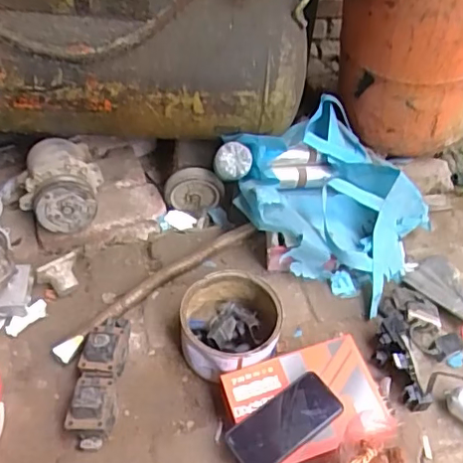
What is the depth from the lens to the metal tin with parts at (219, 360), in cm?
87.3
